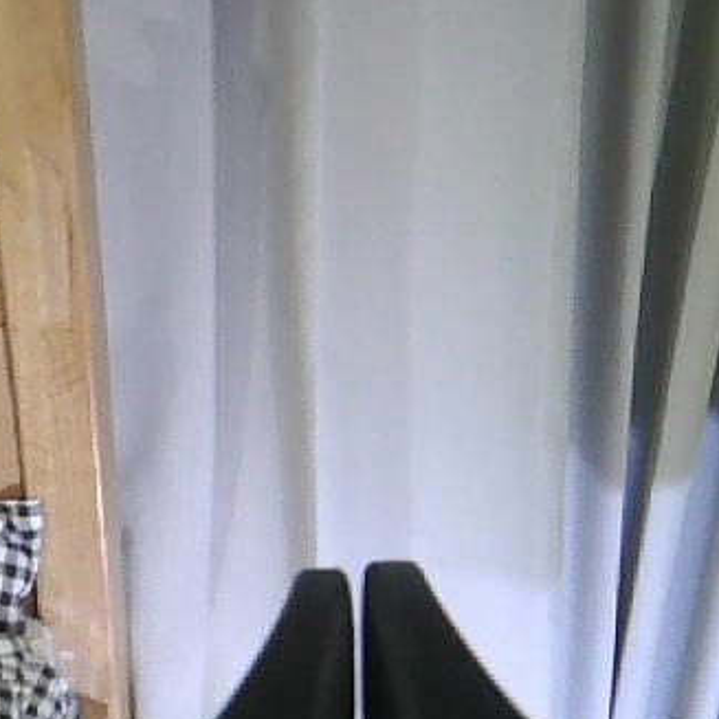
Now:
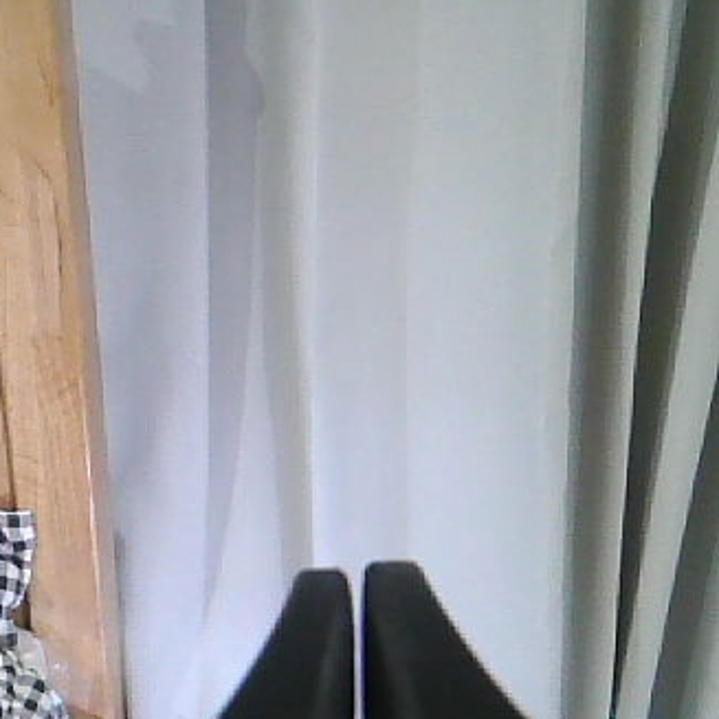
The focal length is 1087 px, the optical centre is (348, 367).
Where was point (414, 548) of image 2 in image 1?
[414, 548]
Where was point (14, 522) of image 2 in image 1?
[23, 511]
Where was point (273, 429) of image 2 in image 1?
[278, 422]
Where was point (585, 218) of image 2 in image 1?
[586, 214]
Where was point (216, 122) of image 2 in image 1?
[222, 118]
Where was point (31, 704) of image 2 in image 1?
[40, 691]
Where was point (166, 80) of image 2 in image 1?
[173, 77]
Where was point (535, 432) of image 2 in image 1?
[536, 424]
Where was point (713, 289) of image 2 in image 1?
[712, 284]
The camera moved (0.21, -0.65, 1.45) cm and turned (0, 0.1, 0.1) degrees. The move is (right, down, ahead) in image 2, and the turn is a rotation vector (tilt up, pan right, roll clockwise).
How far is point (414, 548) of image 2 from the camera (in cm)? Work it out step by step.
In image 1: (414, 548)
Lens distortion: small
With the camera's turn undone = (414, 548) rotated by (0, -0.1, -0.1) degrees = (412, 548)
Disparity in x = 412 - 414 = -2 px, too small to triangulate
Depth by eye ≈ 97.2 cm
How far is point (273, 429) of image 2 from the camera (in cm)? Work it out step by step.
In image 1: (278, 422)
Lens distortion: small
With the camera's turn undone = (278, 422) rotated by (0, -0.1, -0.1) degrees = (276, 422)
Disparity in y = 422 - 429 = -7 px, too small to triangulate
Depth by eye ≈ 92.1 cm
